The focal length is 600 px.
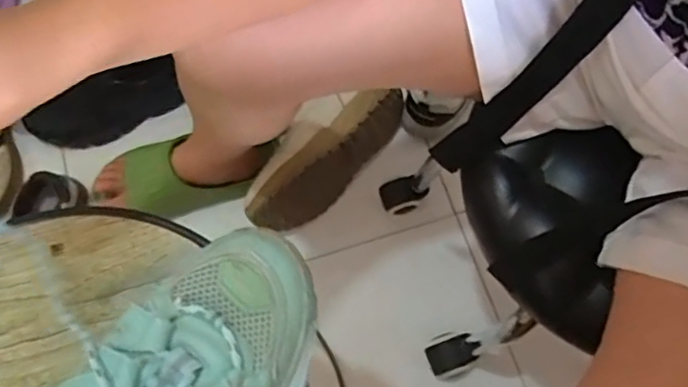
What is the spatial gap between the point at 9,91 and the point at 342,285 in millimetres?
582

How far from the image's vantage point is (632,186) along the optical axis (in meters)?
0.461

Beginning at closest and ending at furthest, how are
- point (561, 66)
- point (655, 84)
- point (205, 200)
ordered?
point (655, 84) → point (561, 66) → point (205, 200)

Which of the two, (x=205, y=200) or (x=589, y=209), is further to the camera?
(x=205, y=200)

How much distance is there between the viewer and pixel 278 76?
41.5cm

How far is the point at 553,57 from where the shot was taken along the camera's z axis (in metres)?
0.427

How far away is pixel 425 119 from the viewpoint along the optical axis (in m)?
0.814

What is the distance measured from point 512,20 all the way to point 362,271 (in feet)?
1.471

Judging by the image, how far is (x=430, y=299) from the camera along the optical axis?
79.8 cm

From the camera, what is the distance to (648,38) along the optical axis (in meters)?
0.385

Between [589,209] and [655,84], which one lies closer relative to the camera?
[655,84]

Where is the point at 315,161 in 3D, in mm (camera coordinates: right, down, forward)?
(-36, -40, 731)

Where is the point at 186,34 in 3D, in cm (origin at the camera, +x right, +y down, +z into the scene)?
(-8.7, -8.8, 32.0)

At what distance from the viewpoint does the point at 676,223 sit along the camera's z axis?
0.402 metres

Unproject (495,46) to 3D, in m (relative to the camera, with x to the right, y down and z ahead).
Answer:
(0.112, -0.109, 0.441)

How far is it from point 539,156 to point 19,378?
1.352 ft

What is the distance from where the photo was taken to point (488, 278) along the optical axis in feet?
2.612

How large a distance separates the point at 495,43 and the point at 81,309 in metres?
0.337

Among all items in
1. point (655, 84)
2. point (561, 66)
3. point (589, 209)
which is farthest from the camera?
point (589, 209)

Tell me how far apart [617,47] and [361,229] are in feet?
1.516

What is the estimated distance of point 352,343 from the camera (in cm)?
78.5

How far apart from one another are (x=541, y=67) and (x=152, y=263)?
302 mm

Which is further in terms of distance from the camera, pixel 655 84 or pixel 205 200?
pixel 205 200
